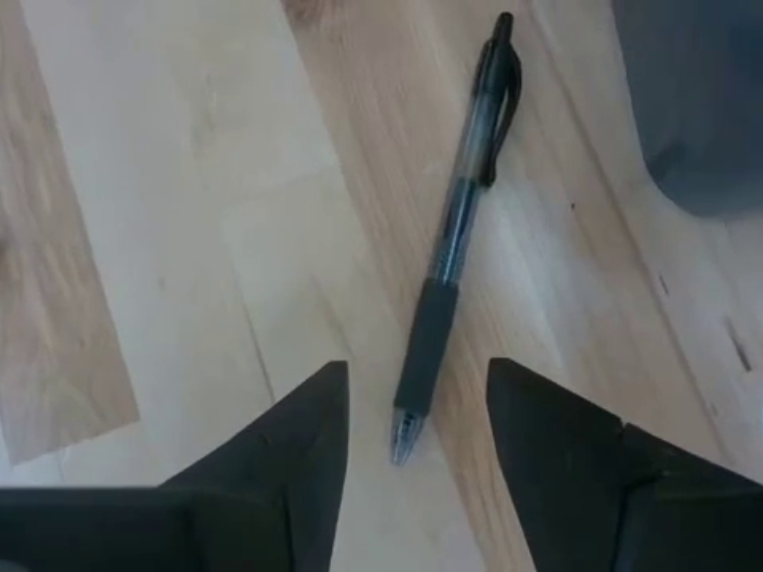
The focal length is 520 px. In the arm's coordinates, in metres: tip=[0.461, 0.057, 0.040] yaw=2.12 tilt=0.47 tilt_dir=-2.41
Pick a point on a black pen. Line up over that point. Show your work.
Black pen: pixel (498, 73)
Spot straight below the gripper: (419, 366)
Error right in the image ≈ 0.025 m
Error up in the image ≈ 0.093 m
Image right, in the arm's axes = (cos(yaw), sin(yaw)) = (cos(2.12), sin(2.12)) = (-0.522, 0.853)
Image up, in the arm's axes = (-sin(yaw), cos(yaw)) = (-0.853, -0.522)
Move = error right · image right + error up · image up = 0.025 · (-0.522, 0.853) + 0.093 · (-0.853, -0.522) = (-0.092, -0.027) m
New position = tip + move = (0.461, 0.057) + (-0.092, -0.027) = (0.369, 0.030) m
Distance to move = √((-0.092)² + (-0.027)²) = 0.096 m
Already lined up (within 0.02 m)? 0.096 ≥ 0.02, so no
